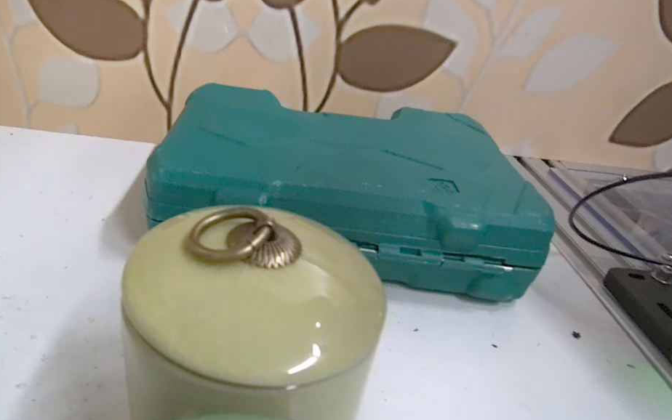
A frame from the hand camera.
Operator: Let me know the depth of the spot at pixel (606,235). In millimeters, please. A rough figure will do.
Robot: 423
Operator: how far away is the spot at pixel (292,324) from the spot at pixel (155,113)
In millimeters, please. A rough figure will do.
Robot: 434
Operator: how about the spot at pixel (582,49), is it farther than 1000 mm from the camera
Answer yes or no.
Robot: no
Operator: How far away from the viewer does the spot at pixel (620,86) sit (millimeters)? A rough figure will do.
Robot: 550
Operator: How far into the scene is the spot at pixel (9,280), counting from the camera (millimeters)? A rough figure will do.
Robot: 240
